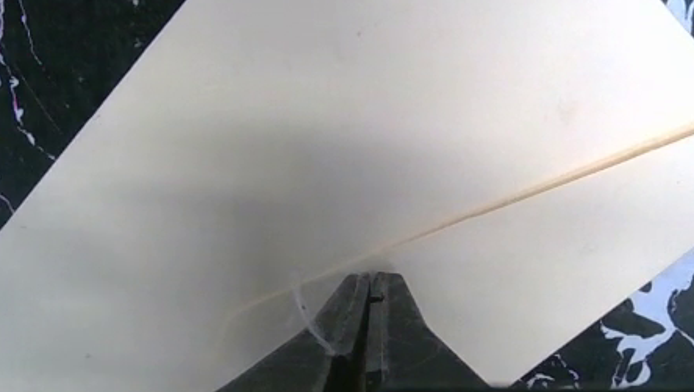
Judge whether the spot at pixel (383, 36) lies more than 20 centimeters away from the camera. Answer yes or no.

No.

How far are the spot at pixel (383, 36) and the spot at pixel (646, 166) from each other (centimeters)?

It's about 6.0 centimeters.

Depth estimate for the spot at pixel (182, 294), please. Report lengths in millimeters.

The camera is 160 millimeters from the spot at pixel (182, 294).

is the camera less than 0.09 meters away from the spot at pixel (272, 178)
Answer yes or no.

No.

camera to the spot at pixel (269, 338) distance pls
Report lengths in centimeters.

I'd estimate 16.1 centimeters.

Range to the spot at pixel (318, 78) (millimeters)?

Its depth is about 138 millimeters.

